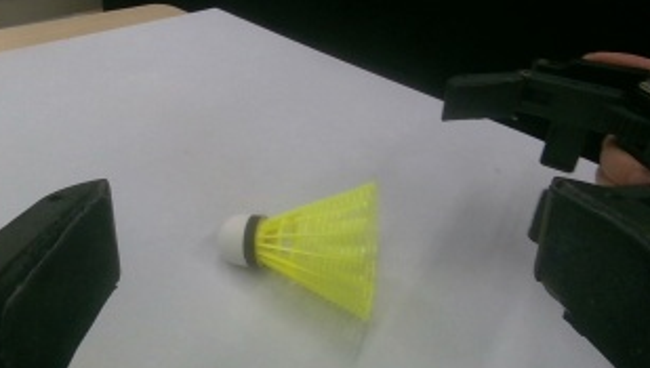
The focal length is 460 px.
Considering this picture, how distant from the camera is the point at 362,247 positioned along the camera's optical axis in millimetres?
197

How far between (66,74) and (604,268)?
1.314 ft

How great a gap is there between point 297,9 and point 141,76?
0.659 meters

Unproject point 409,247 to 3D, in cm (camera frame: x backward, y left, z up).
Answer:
(-27.7, -4.9, -3.7)

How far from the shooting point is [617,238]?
0.075 metres

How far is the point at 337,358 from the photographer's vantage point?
208 mm

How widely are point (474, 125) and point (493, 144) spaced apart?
3.0 centimetres

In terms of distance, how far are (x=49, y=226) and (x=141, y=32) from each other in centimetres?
45.9

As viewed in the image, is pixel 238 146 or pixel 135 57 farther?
pixel 135 57

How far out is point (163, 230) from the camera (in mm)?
247

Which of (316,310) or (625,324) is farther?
(316,310)

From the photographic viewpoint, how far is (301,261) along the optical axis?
212 millimetres

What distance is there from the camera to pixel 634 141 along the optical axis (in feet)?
0.732

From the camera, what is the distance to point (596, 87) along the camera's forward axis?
24.1 centimetres

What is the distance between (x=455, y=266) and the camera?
272mm

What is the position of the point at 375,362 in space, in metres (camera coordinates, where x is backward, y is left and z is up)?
(-0.211, -0.022, -0.080)

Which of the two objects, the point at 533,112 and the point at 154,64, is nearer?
the point at 533,112

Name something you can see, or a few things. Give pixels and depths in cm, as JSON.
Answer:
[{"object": "shuttlecock", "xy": [312, 242], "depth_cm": 20.9}]
